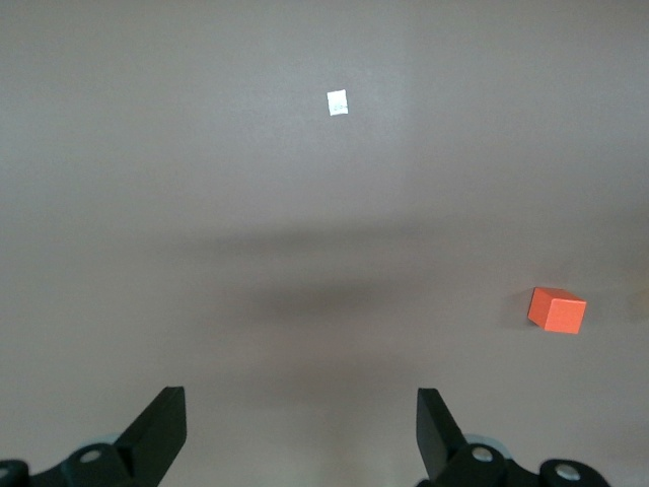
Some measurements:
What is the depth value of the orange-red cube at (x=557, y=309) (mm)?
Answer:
539 millimetres
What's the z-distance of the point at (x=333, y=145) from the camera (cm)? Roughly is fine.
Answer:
53 centimetres
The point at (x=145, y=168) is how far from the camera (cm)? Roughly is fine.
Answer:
53 centimetres
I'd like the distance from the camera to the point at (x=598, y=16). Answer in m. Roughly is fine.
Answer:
0.50 metres
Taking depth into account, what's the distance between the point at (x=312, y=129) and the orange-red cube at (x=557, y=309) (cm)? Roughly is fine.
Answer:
42 centimetres
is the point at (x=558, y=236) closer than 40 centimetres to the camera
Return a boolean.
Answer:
false
